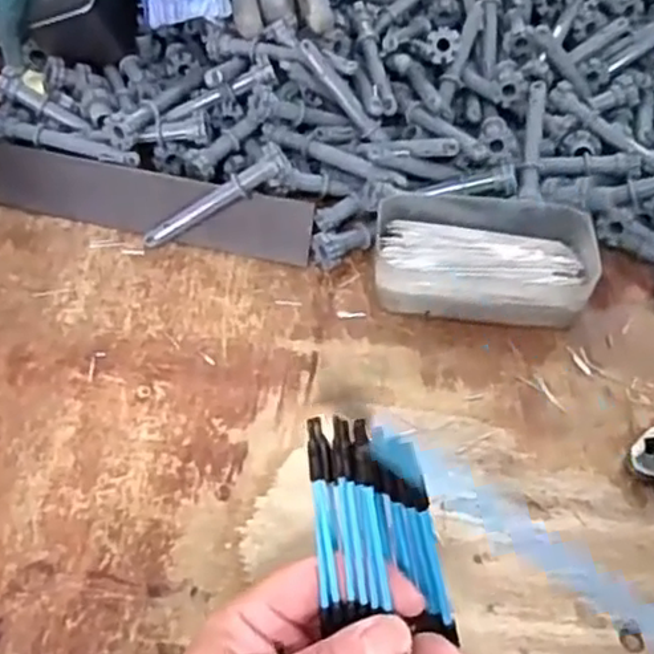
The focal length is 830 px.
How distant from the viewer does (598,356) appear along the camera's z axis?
0.460 m

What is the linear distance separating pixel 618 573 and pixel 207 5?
397 millimetres

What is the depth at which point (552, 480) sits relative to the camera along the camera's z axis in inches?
16.13

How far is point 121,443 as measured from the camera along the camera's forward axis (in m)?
0.403

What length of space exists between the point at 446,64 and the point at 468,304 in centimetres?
18.6

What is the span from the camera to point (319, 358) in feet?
1.455

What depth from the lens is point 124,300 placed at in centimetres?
46.0

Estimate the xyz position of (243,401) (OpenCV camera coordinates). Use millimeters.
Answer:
(-43, 38, 424)

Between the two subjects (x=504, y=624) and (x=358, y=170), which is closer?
(x=504, y=624)

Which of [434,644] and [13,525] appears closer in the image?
[434,644]

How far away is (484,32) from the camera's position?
1.846ft

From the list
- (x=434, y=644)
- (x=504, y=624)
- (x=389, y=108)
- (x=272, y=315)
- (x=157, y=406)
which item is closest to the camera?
(x=434, y=644)

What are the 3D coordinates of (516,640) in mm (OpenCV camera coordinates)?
(79, 131, 360)

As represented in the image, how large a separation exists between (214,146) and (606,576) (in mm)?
317

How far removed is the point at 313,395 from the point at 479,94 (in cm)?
24.8

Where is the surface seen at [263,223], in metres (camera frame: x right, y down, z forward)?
(-0.038, -0.061, 0.492)

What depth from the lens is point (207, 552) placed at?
1.218 feet

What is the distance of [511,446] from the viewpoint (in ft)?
1.374

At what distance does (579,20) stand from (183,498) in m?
0.421

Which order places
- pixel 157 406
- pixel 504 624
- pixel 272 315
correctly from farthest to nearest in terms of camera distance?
1. pixel 272 315
2. pixel 157 406
3. pixel 504 624

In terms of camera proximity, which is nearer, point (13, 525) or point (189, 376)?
point (13, 525)

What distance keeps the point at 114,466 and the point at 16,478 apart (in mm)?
45

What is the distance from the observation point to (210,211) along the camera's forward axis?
477 millimetres
